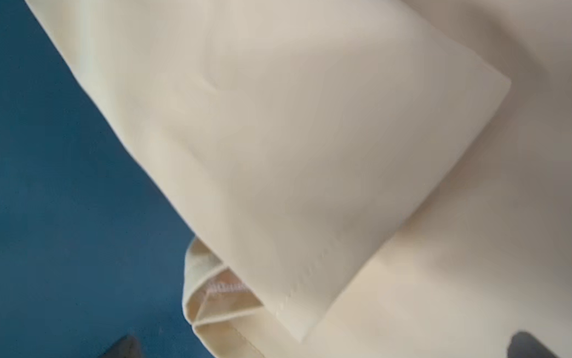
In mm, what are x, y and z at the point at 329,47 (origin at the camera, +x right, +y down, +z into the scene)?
(15, -43, 123)

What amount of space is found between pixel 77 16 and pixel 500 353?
0.761 ft

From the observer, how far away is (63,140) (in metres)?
0.34

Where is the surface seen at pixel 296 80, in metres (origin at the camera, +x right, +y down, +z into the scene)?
(0.005, -0.033, 0.128)

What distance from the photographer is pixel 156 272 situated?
26.6 centimetres

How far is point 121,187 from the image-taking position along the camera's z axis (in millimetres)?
290

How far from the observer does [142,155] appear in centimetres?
16.6

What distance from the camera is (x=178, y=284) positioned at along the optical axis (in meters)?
0.25

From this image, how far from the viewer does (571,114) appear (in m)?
0.14

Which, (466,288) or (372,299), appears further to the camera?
(372,299)

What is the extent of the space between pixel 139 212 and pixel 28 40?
0.753ft

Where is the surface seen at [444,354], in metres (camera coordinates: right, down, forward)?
(0.070, 0.071, 0.161)

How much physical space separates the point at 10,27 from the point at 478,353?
0.48 meters

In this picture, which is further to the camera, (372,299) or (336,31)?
(372,299)

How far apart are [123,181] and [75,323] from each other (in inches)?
4.42

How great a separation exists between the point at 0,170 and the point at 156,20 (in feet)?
1.09

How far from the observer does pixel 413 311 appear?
0.551 feet

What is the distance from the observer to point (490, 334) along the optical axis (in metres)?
0.15

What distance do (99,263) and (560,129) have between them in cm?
30.7

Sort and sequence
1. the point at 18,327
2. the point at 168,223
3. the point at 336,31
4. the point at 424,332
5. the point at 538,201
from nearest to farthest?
the point at 336,31 < the point at 538,201 < the point at 424,332 < the point at 168,223 < the point at 18,327

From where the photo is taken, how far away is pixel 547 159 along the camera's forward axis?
0.14m

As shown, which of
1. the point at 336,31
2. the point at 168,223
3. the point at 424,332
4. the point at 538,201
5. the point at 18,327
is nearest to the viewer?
the point at 336,31

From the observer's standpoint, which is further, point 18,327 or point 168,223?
point 18,327
